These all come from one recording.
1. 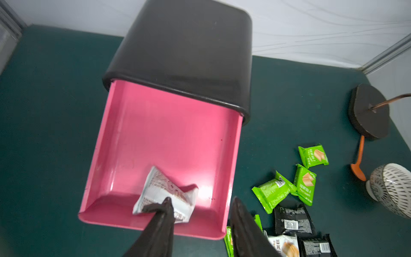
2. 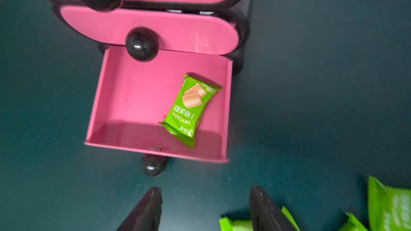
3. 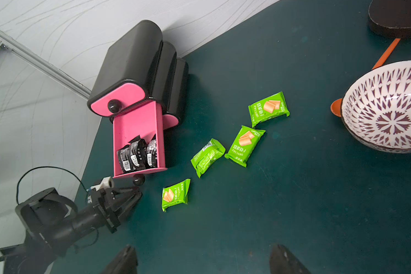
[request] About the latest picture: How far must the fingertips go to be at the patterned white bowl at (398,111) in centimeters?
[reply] 33.4 cm.
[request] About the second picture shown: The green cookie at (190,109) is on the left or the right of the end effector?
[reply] Left.
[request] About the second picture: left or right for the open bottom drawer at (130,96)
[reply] Left.
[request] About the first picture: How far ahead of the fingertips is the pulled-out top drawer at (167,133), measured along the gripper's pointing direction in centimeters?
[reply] 11.7 cm.
